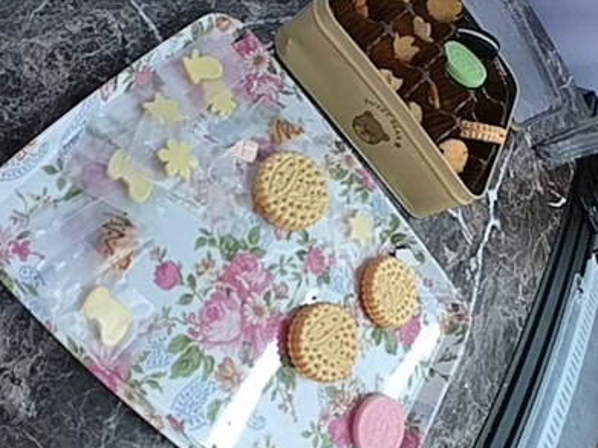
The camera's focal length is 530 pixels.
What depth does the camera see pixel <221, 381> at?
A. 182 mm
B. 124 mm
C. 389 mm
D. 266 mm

D

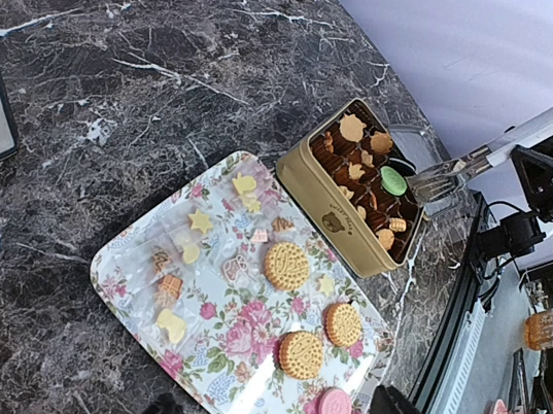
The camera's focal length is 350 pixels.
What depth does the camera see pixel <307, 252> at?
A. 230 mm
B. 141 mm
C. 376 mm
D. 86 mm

C

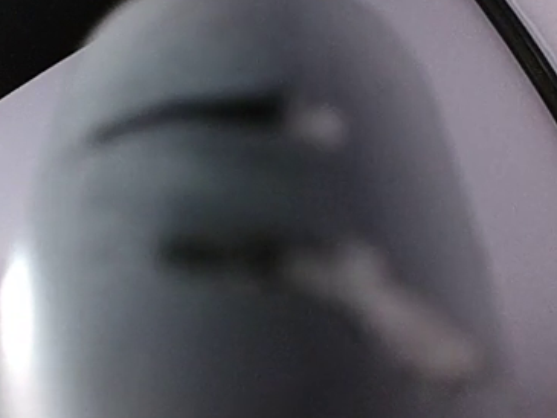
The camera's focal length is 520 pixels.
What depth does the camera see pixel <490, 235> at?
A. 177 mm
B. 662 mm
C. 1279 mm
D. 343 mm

B

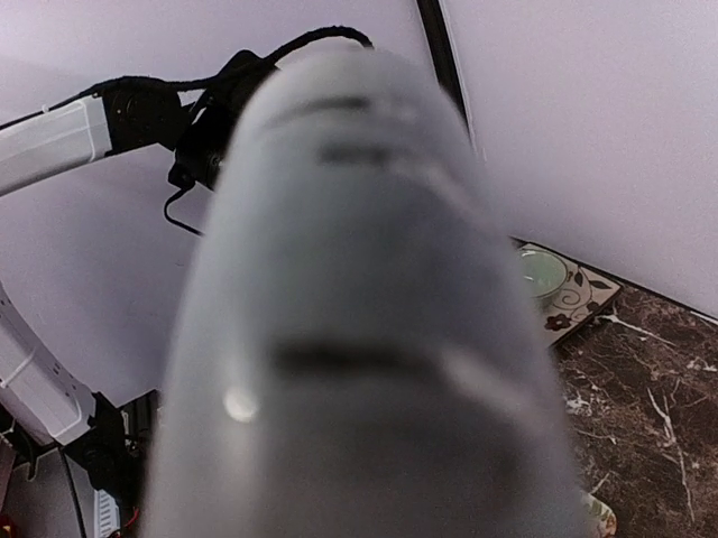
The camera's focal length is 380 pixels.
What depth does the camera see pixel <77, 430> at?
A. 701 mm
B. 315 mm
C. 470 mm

B

